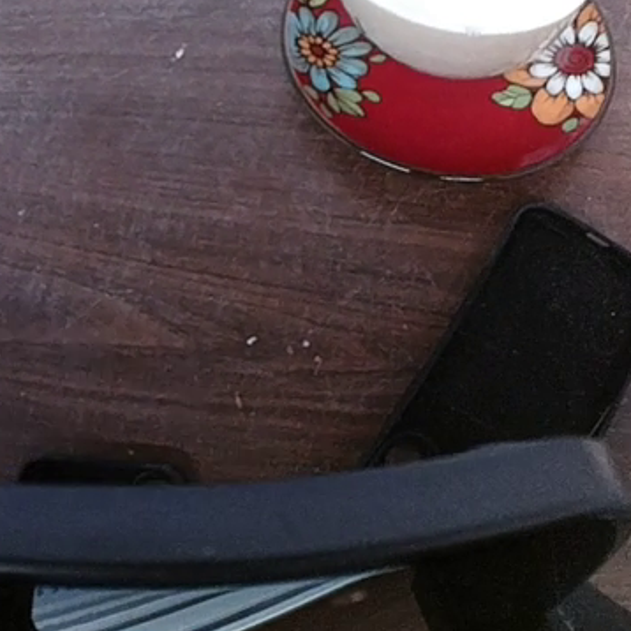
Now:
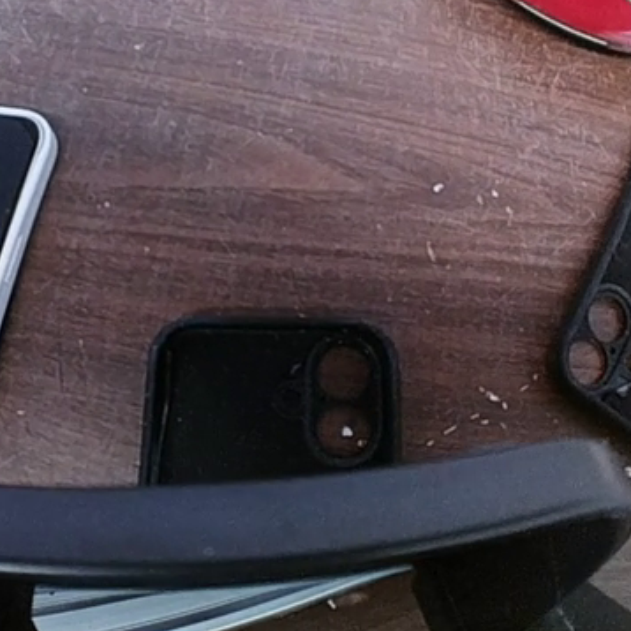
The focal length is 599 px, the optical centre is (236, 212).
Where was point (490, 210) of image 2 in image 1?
[299, 360]
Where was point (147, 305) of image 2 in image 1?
[23, 437]
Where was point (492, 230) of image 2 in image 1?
[299, 379]
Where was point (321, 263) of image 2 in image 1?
[146, 409]
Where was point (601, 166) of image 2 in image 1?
[429, 305]
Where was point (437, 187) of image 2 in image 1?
[251, 340]
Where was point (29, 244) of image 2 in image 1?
out of view
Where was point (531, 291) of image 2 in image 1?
[330, 436]
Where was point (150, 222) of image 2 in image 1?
[25, 372]
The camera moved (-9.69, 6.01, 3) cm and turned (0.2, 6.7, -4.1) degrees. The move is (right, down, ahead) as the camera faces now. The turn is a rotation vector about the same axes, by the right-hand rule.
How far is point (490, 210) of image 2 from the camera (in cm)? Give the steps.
Same point in image 1: (299, 360)
Lens distortion: too large to triangulate
Depth ≈ 20.0 cm
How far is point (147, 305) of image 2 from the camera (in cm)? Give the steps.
Same point in image 1: (23, 437)
Lens distortion: too large to triangulate
Depth ≈ 19.3 cm
